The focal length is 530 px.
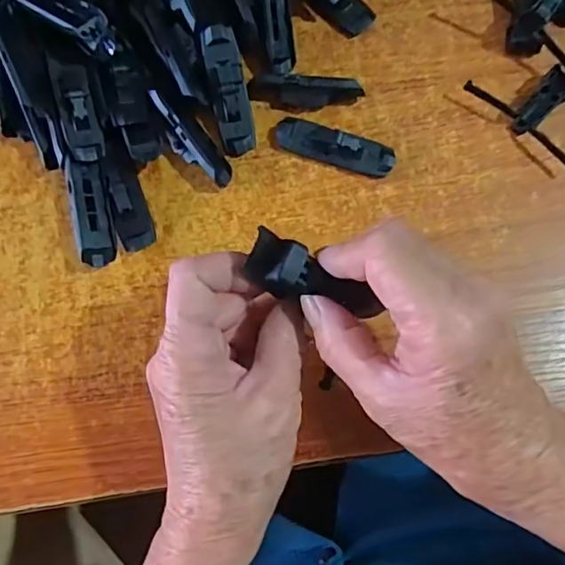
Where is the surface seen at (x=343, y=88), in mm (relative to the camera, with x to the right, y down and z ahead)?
(38, -120, 328)

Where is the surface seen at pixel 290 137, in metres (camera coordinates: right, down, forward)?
(0.005, -0.092, 0.334)

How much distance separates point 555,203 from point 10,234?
0.339m

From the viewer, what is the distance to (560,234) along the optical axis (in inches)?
12.96

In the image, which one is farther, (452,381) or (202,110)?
(202,110)

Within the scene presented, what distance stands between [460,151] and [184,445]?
0.811 feet

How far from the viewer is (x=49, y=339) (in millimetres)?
313

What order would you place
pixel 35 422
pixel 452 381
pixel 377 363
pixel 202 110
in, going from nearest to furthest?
pixel 452 381, pixel 377 363, pixel 35 422, pixel 202 110

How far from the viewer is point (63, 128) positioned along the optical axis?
0.314 meters

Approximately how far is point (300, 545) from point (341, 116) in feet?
0.931

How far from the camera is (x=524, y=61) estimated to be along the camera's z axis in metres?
0.351

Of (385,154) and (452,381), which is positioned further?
(385,154)

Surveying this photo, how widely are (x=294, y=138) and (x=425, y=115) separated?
87mm

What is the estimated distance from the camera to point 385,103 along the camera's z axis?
0.344 m

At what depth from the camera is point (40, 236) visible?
0.324 meters

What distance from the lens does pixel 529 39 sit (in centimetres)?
33.6

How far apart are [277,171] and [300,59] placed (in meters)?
0.078

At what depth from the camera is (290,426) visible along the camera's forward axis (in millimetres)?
227

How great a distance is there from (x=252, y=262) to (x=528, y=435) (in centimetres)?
12.9

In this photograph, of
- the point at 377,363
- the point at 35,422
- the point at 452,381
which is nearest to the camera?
the point at 452,381

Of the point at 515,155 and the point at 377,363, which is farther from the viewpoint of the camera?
the point at 515,155

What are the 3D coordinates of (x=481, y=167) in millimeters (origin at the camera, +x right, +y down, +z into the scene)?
(127, -73, 336)

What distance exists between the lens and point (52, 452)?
0.301 metres
